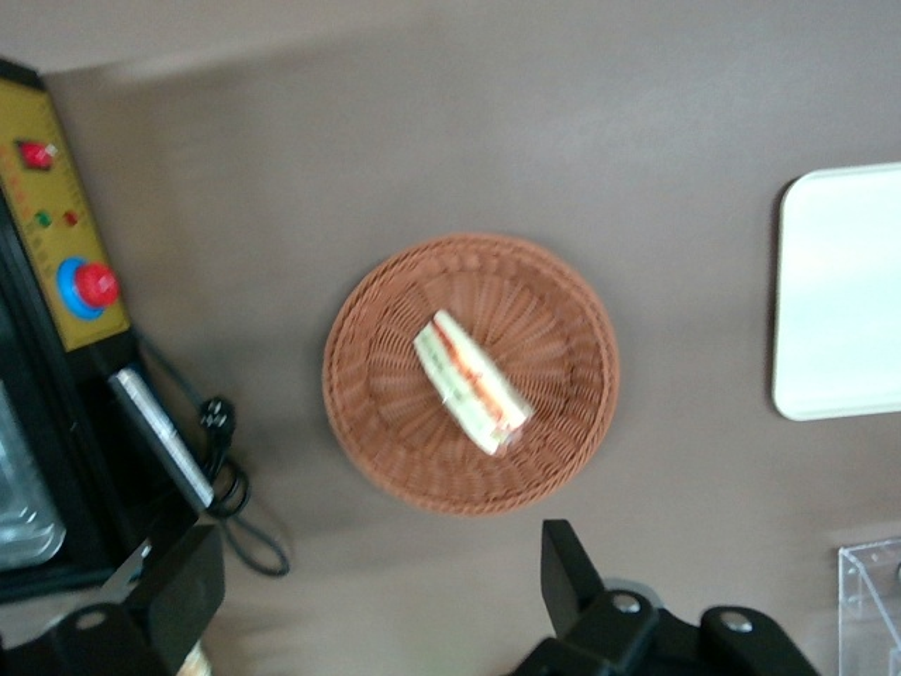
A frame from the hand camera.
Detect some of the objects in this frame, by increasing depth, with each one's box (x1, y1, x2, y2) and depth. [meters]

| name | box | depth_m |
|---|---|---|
| clear plastic container | [0, 382, 65, 572] | 0.452 |
| wrapped sandwich | [414, 310, 534, 456] | 0.498 |
| black power cord | [137, 331, 290, 577] | 0.561 |
| brown wicker basket | [324, 234, 619, 515] | 0.569 |
| white tray | [773, 163, 901, 420] | 0.592 |

